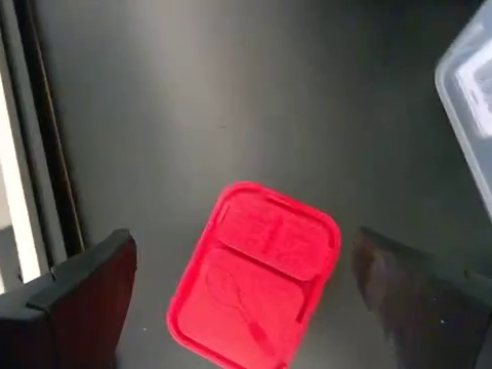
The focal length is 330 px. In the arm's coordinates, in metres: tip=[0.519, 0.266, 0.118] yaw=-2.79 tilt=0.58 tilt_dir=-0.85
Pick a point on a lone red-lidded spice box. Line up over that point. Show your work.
Lone red-lidded spice box: at (252, 272)
Where the gripper would land: (244, 245)
Error right in the picture: about 0.003 m
Error up in the picture: about -0.009 m
Picture right, in the arm's axes = (cos(yaw), sin(yaw)) = (cos(-2.79), sin(-2.79)) = (-0.939, -0.344)
Picture up, in the arm's axes = (-sin(yaw), cos(yaw)) = (0.344, -0.939)
Move = error right * picture right + error up * picture up = 0.003 * (-0.939, -0.344) + (-0.009) * (0.344, -0.939) = (-0.006, 0.007) m
Target = tip + move = (0.519, 0.266) + (-0.006, 0.007) = (0.513, 0.273) m
Distance to move = sqrt((-0.006)^2 + 0.007^2) = 0.009 m
Lined up to begin with (within 0.02 m)? 0.009 < 0.02, so yes
